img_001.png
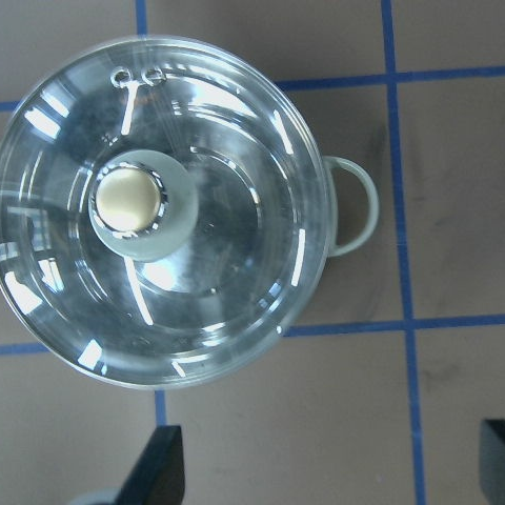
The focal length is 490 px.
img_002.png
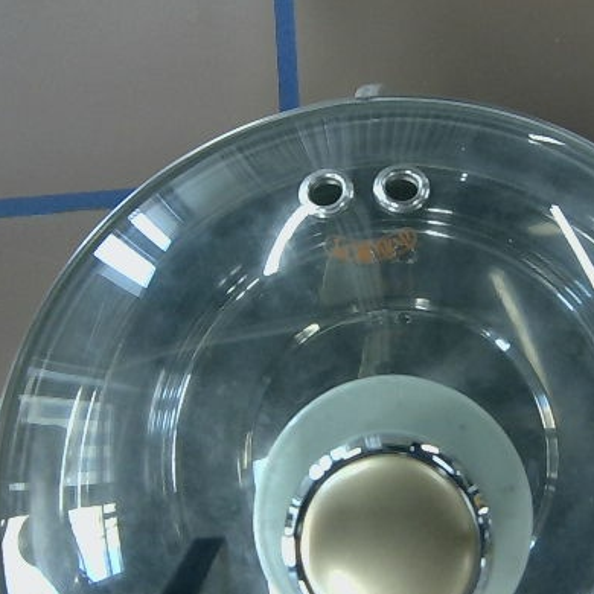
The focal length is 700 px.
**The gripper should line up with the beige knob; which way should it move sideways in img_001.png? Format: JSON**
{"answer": "left"}

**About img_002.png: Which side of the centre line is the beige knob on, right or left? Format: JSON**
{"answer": "right"}

